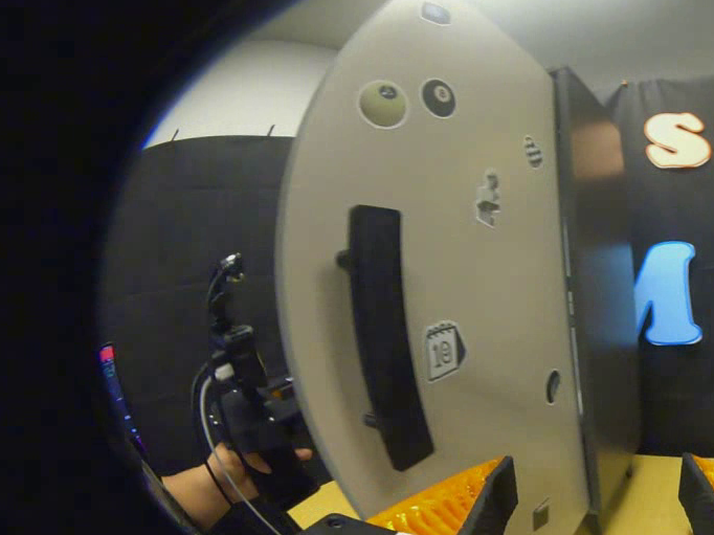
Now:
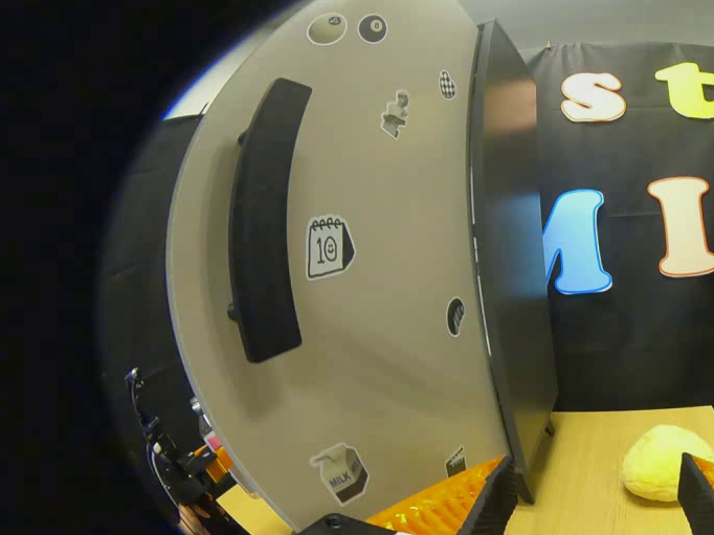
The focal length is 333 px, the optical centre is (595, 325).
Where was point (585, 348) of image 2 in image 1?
[673, 396]
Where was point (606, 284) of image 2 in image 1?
[696, 336]
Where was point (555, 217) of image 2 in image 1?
[647, 269]
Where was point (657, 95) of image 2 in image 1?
out of view
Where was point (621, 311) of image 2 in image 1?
[709, 361]
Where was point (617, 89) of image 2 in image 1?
[699, 131]
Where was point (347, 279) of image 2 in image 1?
[461, 374]
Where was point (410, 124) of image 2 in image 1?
[503, 205]
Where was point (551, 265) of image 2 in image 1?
[642, 316]
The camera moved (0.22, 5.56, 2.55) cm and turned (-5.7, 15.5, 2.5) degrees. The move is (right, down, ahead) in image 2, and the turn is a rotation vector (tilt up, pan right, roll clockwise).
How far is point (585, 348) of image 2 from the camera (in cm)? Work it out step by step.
Match in image 1: (673, 396)
Lens distortion: too large to triangulate
Depth ≈ 86.9 cm
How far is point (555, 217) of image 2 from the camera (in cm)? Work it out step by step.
Match in image 1: (647, 269)
Lens distortion: too large to triangulate
Depth ≈ 78.7 cm
